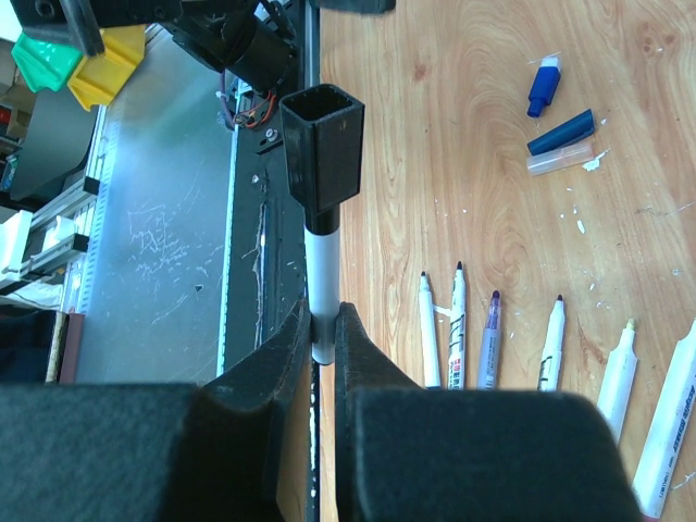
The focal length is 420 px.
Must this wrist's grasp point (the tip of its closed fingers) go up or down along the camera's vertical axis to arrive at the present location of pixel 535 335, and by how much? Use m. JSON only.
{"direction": "down", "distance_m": 0.028}

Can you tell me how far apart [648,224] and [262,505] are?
26.2cm

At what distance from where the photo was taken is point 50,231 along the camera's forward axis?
837 mm

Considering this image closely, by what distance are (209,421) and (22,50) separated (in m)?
0.915

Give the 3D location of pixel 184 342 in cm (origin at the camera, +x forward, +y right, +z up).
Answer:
(47.9, -18.2, -9.5)

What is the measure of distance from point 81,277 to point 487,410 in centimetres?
81.2

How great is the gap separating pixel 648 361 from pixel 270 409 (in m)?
0.242

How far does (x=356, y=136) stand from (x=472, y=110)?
27.9 centimetres

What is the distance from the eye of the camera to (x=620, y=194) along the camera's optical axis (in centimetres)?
25.1

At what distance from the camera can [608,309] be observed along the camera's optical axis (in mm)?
240

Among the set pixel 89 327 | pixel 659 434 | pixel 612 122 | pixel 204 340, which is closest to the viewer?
pixel 659 434

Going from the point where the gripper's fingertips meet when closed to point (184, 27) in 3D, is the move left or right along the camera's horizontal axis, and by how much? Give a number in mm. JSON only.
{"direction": "left", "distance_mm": 135}

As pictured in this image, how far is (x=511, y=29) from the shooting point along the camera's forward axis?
12.82 inches

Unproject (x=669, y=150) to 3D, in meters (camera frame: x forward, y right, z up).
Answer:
(0.242, 0.187, 0.062)

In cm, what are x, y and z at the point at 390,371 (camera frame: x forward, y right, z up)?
(8.7, 0.9, -2.3)

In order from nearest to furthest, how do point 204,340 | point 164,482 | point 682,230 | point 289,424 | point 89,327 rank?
point 164,482, point 289,424, point 682,230, point 204,340, point 89,327

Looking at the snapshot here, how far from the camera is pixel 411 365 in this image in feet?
1.002

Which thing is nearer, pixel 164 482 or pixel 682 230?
pixel 164 482

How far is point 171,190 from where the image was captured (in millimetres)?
590

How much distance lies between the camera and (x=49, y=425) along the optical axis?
0.105 ft

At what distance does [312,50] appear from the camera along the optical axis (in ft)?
1.552

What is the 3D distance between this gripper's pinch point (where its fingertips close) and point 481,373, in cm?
15.7

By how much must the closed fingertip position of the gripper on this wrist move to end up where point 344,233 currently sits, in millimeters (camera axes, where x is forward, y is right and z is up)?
(228, 6, 42)

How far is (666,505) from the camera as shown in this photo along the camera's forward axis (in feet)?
0.670

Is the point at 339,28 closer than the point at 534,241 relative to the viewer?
No

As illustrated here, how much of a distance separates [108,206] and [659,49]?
0.752 metres

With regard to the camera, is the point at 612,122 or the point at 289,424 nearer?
the point at 289,424
